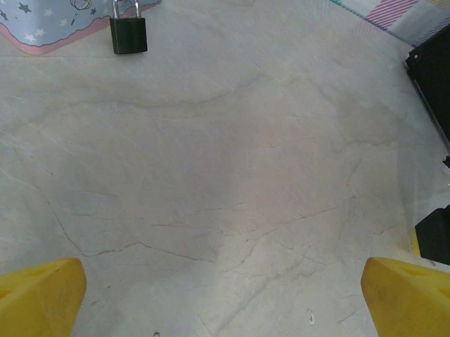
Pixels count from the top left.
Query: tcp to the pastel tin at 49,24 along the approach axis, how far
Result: 15.6 cm.
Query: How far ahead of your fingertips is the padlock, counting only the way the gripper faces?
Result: 19.8 cm.
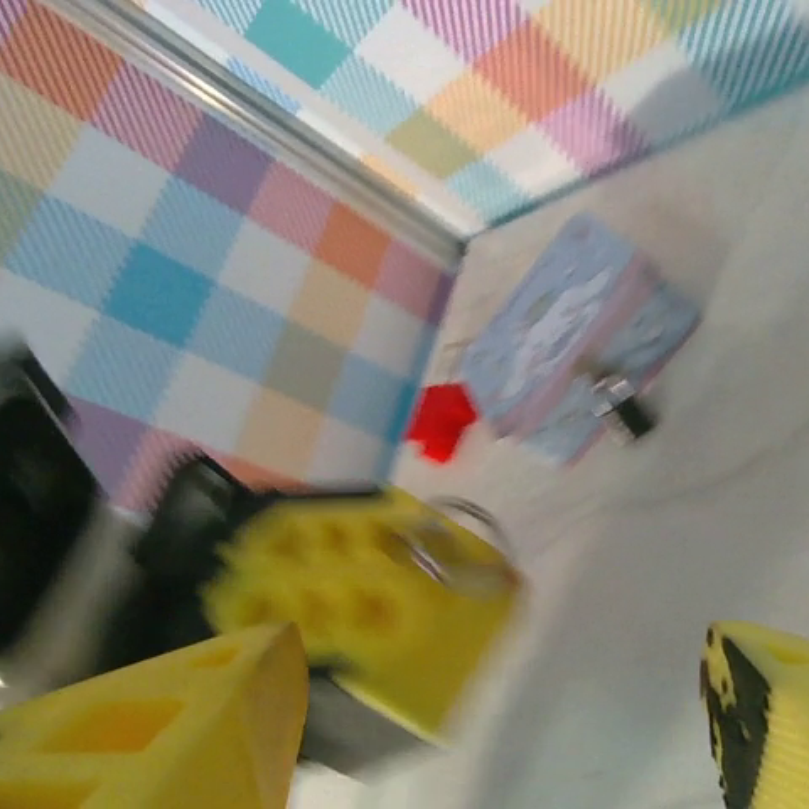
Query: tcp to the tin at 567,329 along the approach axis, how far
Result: 40.8 cm.
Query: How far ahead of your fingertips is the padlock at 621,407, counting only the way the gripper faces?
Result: 37.4 cm.
